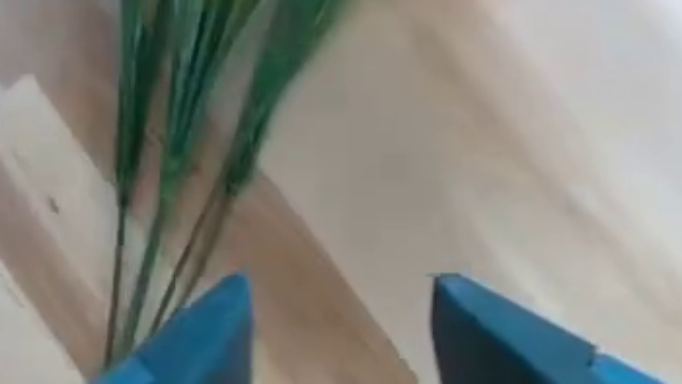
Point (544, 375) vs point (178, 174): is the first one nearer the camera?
yes

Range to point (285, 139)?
19.9 cm

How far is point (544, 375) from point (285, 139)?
13.8 cm

